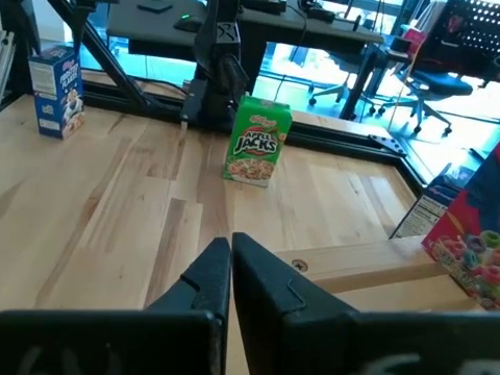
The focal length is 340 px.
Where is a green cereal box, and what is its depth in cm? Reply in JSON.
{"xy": [261, 125], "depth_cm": 46.4}
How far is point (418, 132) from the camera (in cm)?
312.1
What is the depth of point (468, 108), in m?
3.209
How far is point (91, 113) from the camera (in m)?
0.616
